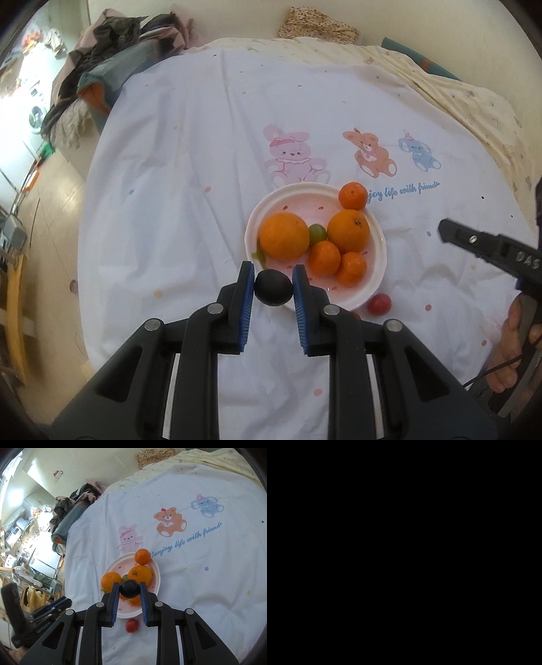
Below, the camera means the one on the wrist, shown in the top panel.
> Looking at this photo, what's the depth of the bed sheet at <190, 176>?
31.4cm
> Estimate how far the bed sheet at <190, 176> lies from the dark plum at <272, 288> in the physical scene.
26.4cm
> Check: the point at <212, 287> nearer than 10cm to camera?
nope
